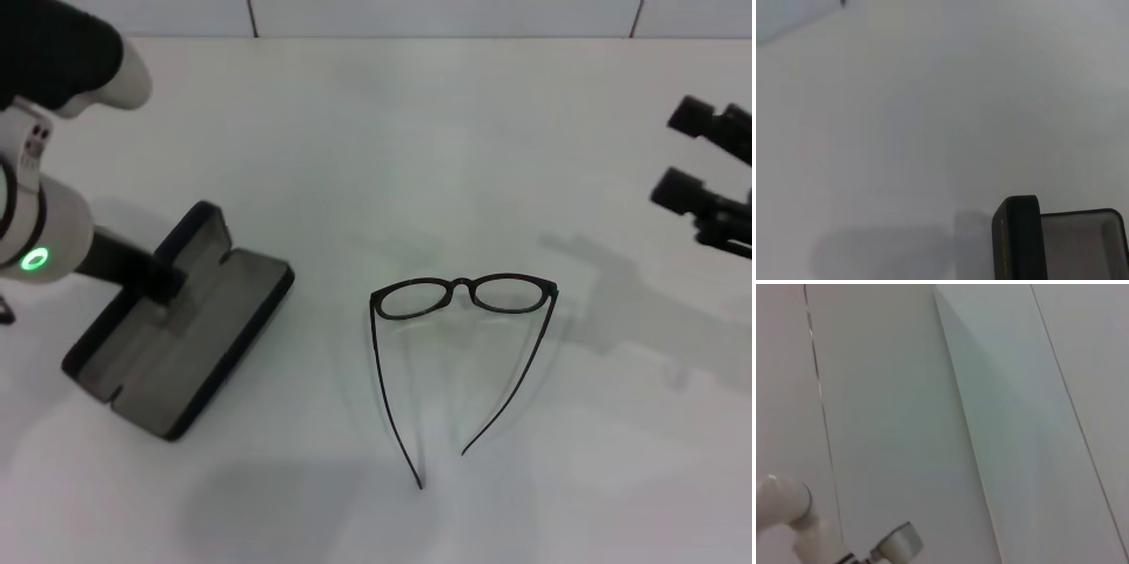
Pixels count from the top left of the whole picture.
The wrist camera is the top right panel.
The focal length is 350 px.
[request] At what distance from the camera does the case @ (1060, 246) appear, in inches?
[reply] 10.0 inches
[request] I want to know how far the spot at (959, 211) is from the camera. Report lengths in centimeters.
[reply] 26.7 centimeters
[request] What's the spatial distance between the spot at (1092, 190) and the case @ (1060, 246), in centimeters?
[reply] 4.8 centimeters
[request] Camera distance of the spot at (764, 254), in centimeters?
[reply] 26.8 centimeters
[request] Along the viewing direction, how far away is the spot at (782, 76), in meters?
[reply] 0.339 meters
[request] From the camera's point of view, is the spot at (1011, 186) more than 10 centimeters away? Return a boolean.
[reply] True
